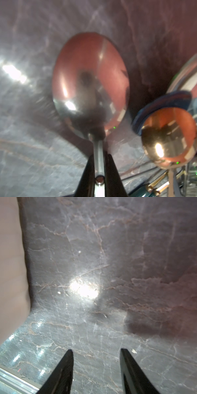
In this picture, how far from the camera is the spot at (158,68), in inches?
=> 2.6 in
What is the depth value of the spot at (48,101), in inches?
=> 2.5 in
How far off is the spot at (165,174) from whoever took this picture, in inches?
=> 5.1 in
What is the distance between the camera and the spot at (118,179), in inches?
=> 2.6 in
